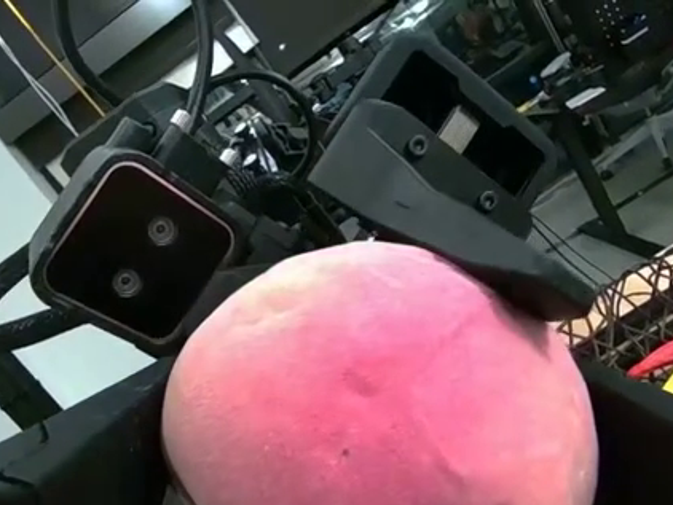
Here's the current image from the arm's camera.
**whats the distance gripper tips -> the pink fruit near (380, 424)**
Looks like 3.8 centimetres.

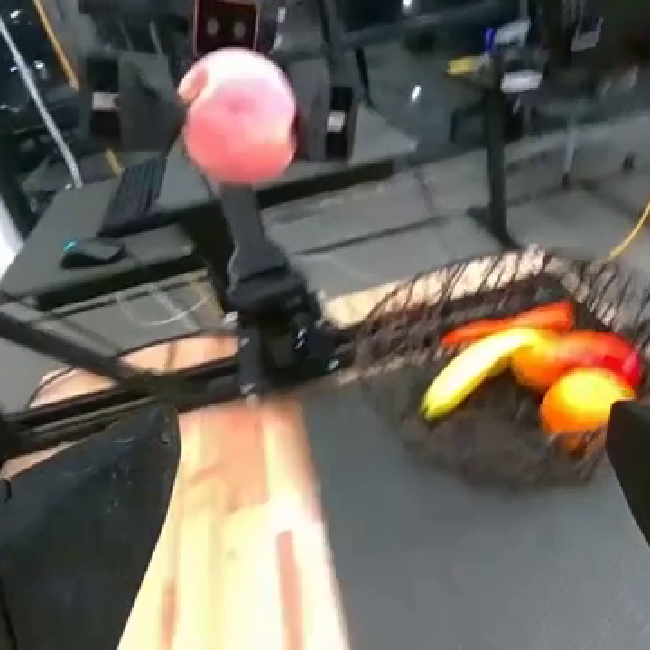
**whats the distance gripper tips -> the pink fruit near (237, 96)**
Looks like 29.5 centimetres.

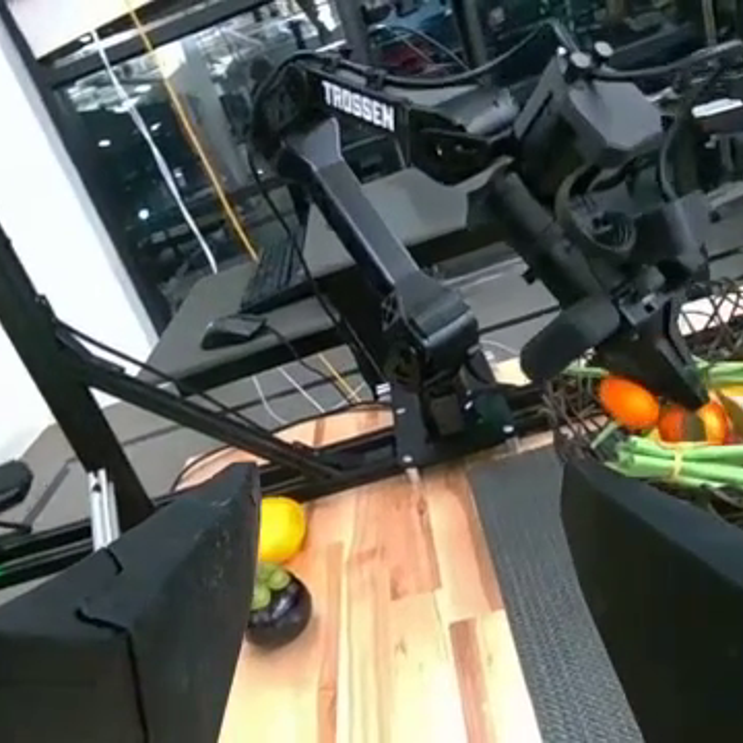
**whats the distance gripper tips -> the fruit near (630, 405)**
Looks like 41.6 centimetres.

